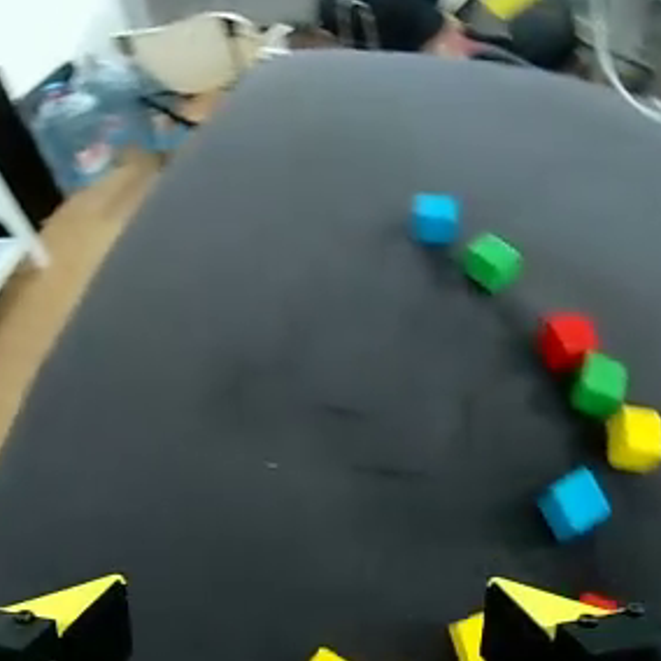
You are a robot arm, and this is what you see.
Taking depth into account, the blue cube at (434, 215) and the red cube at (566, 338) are 15.2cm apart.
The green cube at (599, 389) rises 3.1cm from the table.
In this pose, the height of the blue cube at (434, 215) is 3.1cm.
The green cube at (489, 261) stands 3.0cm high.
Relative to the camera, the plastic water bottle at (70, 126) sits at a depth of 157.8cm.
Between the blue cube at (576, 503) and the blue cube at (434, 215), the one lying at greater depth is the blue cube at (434, 215).
